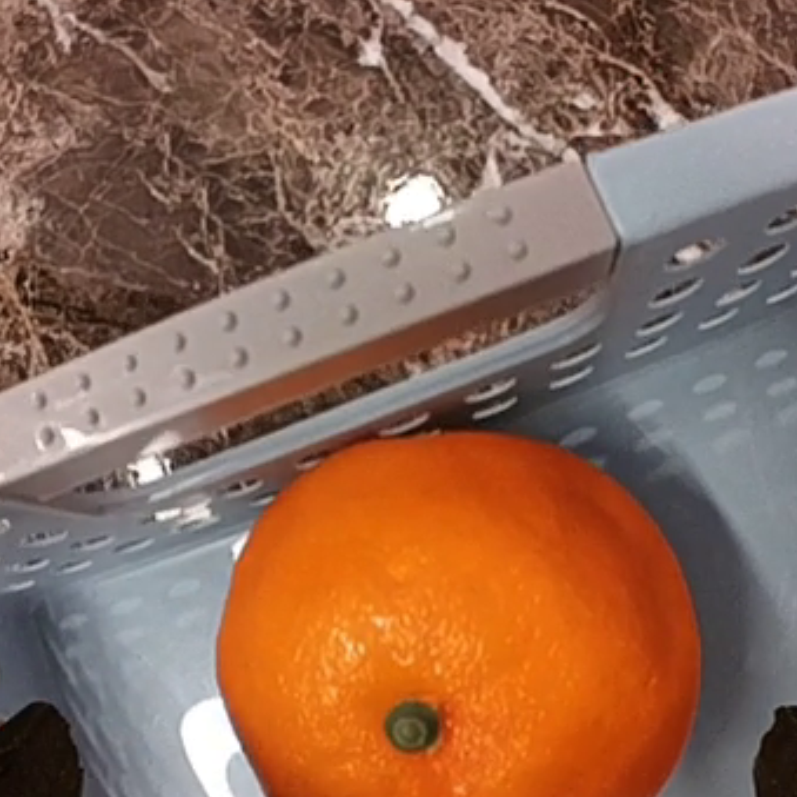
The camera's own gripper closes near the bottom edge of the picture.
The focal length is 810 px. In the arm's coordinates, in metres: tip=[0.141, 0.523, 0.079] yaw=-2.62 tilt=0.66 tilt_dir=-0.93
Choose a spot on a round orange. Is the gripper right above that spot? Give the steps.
Round orange: pixel (459, 659)
Going straight down, the gripper lands at: (418, 765)
Offset right in the picture ~ 0.005 m
Offset up in the picture ~ 0.015 m
Picture right, in the arm's axes = (cos(yaw), sin(yaw)) = (cos(-2.62), sin(-2.62)) = (-0.867, -0.498)
Picture up, in the arm's axes = (-sin(yaw), cos(yaw)) = (0.498, -0.867)
Move = offset right * picture right + offset up * picture up = 0.005 * (-0.867, -0.498) + 0.015 * (0.498, -0.867) = (0.003, -0.015) m
New position = tip + move = (0.141, 0.523) + (0.003, -0.015) = (0.144, 0.508) m
Length of the move = sqrt(0.003**2 + (-0.015)**2) = 0.015 m
Lined up (within 0.02 m)? 0.015 < 0.02, so yes
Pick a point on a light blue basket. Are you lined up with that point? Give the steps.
Light blue basket: pixel (299, 320)
Going straight down, the gripper lands at: (418, 765)
Offset right in the picture ~ -0.011 m
Offset up in the picture ~ 0.053 m
Picture right, in the arm's axes = (cos(yaw), sin(yaw)) = (cos(-2.62), sin(-2.62)) = (-0.867, -0.498)
Picture up, in the arm's axes = (-sin(yaw), cos(yaw)) = (0.498, -0.867)
Move = offset right * picture right + offset up * picture up = -0.011 * (-0.867, -0.498) + 0.053 * (0.498, -0.867) = (0.036, -0.040) m
New position = tip + move = (0.141, 0.523) + (0.036, -0.040) = (0.177, 0.483) m
Length of the move = sqrt(0.036**2 + (-0.040)**2) = 0.054 m
Lined up (within 0.02 m)? 0.054 >= 0.02, so no
